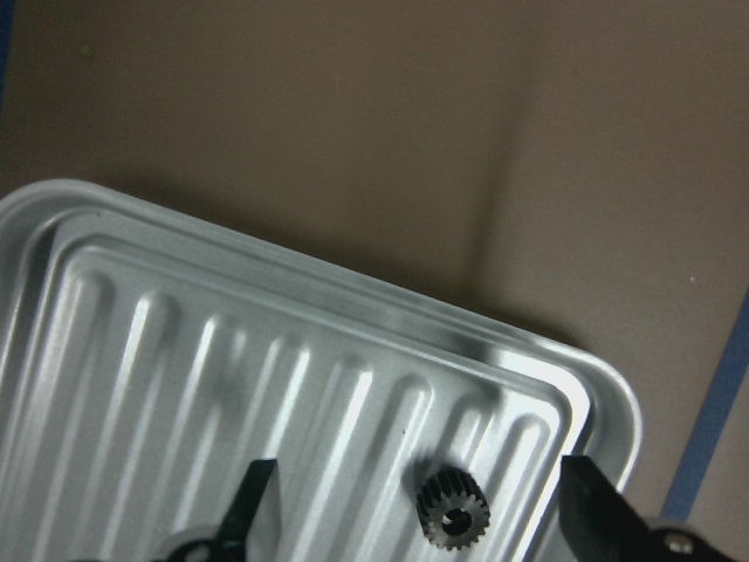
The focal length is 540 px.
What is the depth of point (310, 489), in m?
0.172
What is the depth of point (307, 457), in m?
0.170
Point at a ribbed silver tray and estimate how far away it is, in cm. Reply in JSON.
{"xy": [178, 348], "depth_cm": 16.3}
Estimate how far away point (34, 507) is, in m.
0.169
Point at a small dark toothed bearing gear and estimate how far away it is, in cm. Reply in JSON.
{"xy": [451, 502], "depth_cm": 16.1}
